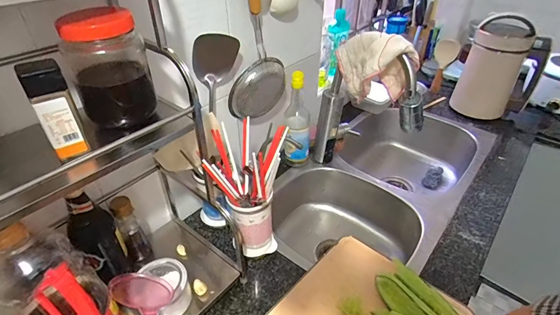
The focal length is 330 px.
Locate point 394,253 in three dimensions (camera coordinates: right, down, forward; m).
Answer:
(0.305, 0.256, 0.894)

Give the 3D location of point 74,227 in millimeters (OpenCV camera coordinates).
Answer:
(-316, 108, 514)

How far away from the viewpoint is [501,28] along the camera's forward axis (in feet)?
3.524

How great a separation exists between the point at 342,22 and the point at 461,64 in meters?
0.623

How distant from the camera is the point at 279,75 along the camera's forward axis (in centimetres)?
77.1

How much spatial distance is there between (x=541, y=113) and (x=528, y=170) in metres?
0.229

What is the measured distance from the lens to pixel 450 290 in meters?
0.654

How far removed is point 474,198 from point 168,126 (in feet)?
2.499

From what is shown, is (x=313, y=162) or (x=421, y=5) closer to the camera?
(x=313, y=162)

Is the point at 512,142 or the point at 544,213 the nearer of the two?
the point at 512,142

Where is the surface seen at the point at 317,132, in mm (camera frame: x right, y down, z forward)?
(102, -68, 917)

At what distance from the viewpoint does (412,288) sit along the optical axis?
0.614m

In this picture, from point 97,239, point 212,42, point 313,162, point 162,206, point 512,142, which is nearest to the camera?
point 97,239

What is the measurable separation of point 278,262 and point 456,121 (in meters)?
0.820

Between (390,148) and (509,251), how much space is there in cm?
67.6

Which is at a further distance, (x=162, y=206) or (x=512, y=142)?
(x=512, y=142)

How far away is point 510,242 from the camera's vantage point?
4.389ft

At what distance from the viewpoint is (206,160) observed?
1.689ft

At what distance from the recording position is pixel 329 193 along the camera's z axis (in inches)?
37.60

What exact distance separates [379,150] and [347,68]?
547 millimetres

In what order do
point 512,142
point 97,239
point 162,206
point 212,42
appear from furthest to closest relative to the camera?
point 512,142 > point 162,206 > point 212,42 > point 97,239

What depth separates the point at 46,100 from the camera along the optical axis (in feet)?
1.162

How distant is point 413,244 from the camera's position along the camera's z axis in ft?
2.826
